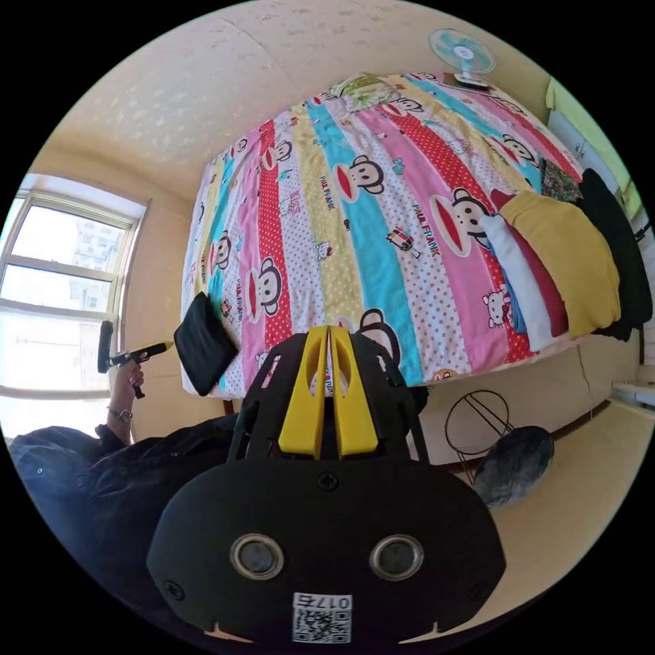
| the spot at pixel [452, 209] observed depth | 349 mm. |
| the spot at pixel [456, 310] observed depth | 360 mm. |
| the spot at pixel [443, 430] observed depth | 1003 mm. |
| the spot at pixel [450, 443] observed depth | 978 mm. |
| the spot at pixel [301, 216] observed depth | 560 mm. |
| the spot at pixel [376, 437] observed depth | 62 mm. |
